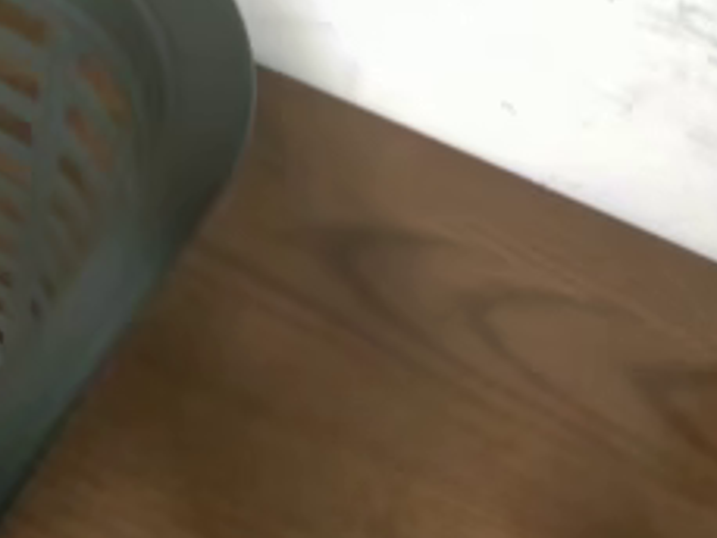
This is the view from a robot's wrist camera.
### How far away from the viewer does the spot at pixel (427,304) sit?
568 mm

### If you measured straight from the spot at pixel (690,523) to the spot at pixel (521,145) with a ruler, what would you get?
239 mm

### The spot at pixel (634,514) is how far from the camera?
539 mm

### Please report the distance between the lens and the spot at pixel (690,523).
547 mm

